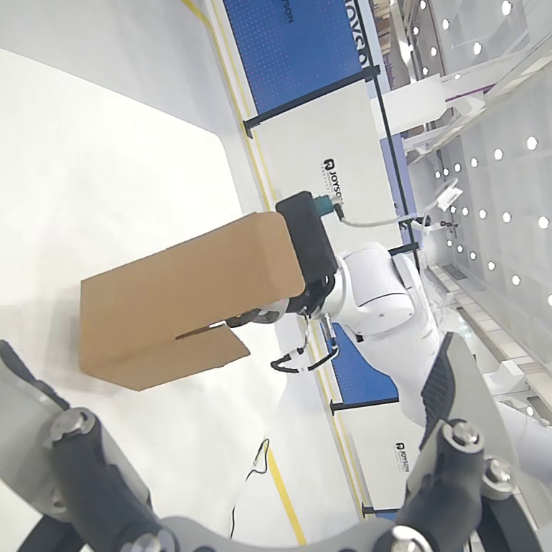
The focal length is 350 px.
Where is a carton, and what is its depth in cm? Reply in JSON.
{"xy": [182, 290], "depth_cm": 25.7}
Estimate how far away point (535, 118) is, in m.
4.767
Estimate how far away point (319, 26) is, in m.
2.460
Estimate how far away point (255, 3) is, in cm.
252.3
